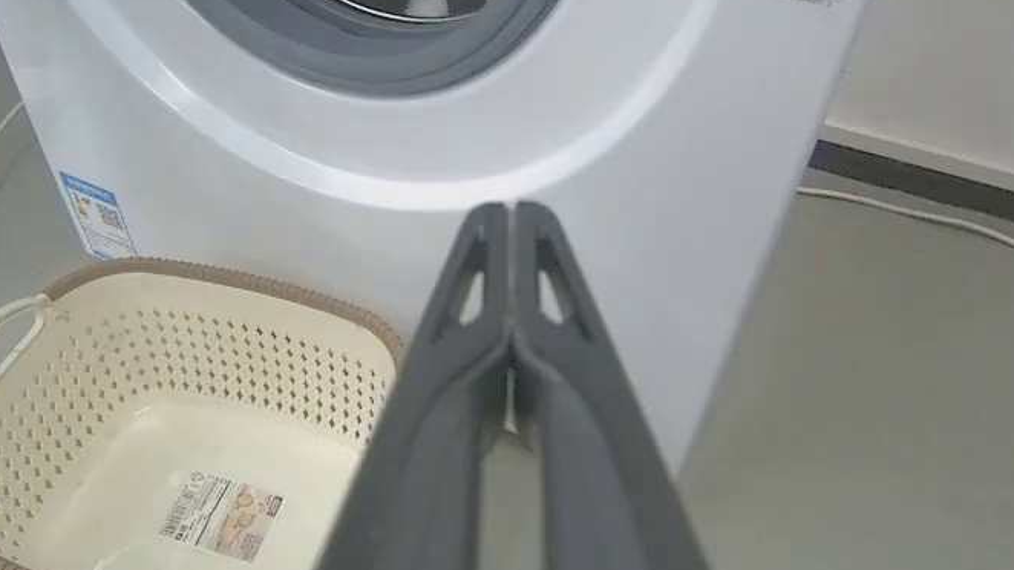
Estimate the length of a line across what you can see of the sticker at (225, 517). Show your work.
Physical span ≈ 7.8 cm
Opposite edges: (177, 501), (267, 531)
Apparent span = √((267 − 177)² + (531 − 501)²) = 95 px
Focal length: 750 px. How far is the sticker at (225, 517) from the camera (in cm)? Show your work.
Depth = focal length × physical span / apparent span = 750 × 7.8 / 95 = 61.6 cm
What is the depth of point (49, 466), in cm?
57.9
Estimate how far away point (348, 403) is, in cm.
61.1
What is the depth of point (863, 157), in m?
0.920
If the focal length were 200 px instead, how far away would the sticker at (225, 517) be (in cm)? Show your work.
Depth = focal length × physical span / apparent span = 200 × 7.8 / 95 = 16.4 cm
